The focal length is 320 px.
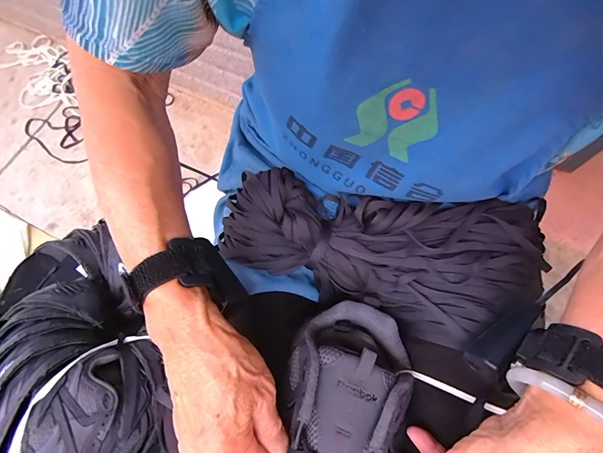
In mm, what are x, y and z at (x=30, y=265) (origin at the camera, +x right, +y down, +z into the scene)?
(-558, 81, 656)

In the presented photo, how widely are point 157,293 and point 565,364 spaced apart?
25.3cm

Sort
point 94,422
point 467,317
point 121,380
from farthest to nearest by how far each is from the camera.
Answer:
point 121,380 > point 94,422 > point 467,317

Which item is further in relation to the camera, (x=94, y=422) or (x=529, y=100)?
(x=94, y=422)

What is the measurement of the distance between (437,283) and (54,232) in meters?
0.953

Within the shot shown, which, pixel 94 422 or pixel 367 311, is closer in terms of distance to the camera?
pixel 367 311

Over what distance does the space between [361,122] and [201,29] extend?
0.137 m

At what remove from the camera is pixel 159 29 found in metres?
0.215

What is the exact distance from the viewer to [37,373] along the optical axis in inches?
17.74

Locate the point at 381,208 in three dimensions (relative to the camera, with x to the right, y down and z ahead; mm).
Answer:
(74, -16, 295)

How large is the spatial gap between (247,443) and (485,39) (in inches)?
11.12

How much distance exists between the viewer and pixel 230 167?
398 millimetres

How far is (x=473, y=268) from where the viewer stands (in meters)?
0.288

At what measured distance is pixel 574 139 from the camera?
9.26 inches

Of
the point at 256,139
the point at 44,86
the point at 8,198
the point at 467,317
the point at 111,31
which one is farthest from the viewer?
the point at 44,86

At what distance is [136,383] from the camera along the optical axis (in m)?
0.492

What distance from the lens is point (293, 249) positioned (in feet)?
0.988

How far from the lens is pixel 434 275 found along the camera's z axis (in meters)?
0.294

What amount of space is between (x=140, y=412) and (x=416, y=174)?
1.642 ft

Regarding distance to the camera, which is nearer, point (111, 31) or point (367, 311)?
point (111, 31)

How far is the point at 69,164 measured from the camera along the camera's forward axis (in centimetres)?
91.3

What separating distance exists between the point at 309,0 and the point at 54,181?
3.292ft

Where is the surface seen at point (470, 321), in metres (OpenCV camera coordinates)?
(0.150, 0.084, 0.283)
